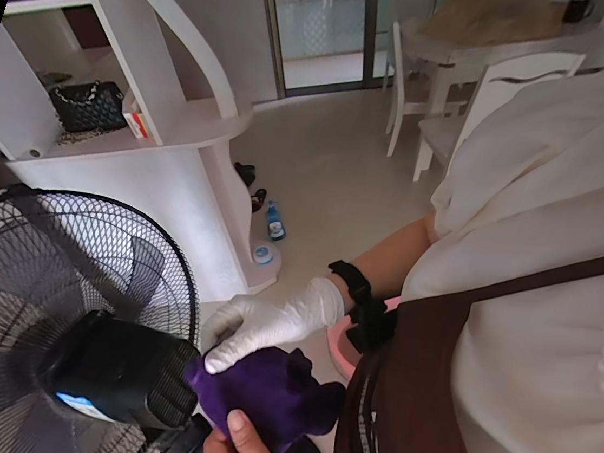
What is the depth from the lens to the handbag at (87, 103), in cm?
111.1
